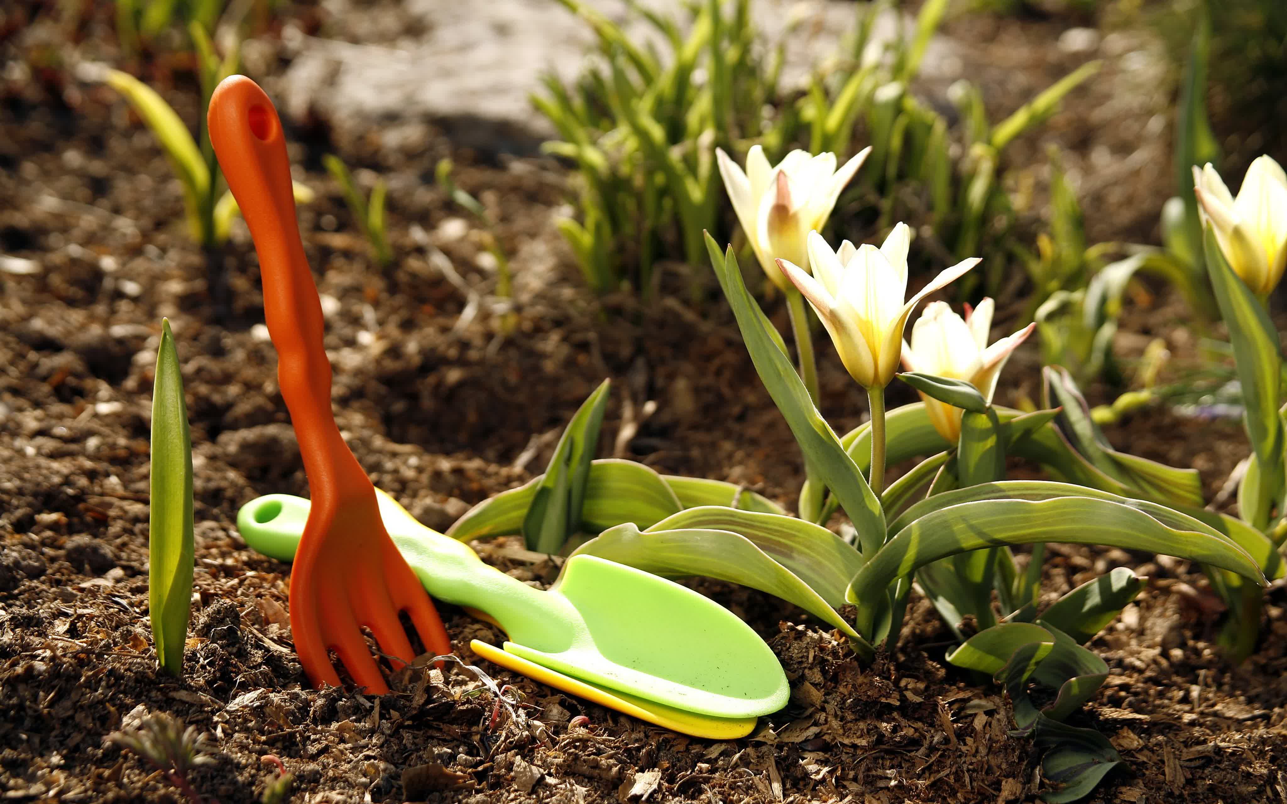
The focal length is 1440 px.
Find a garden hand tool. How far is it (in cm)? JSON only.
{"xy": [337, 483], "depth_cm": 44.7}
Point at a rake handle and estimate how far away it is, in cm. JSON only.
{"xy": [281, 273], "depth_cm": 42.7}
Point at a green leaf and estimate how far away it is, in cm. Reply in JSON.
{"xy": [1039, 528], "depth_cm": 41.5}
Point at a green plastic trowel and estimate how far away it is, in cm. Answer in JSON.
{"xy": [584, 627], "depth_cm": 46.4}
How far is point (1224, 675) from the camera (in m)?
0.506
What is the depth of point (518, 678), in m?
0.466
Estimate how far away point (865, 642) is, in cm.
45.4
